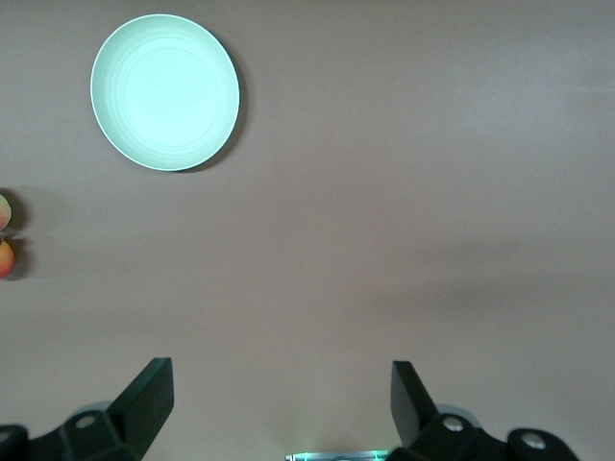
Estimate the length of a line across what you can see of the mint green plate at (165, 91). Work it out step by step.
True size ~ 22.9 cm
Opposite edges: (90, 93), (239, 93)
Apparent size = 239 - 90 = 149 px
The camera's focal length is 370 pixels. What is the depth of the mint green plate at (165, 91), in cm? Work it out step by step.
Depth = focal length * true size / apparent size = 370 * 22.9 / 149 = 56.9 cm
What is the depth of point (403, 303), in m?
0.64
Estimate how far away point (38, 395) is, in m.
0.68
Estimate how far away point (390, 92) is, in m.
0.58
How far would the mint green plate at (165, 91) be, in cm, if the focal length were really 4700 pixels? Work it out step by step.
Depth = focal length * true size / apparent size = 4700 * 22.9 / 149 = 722.3 cm
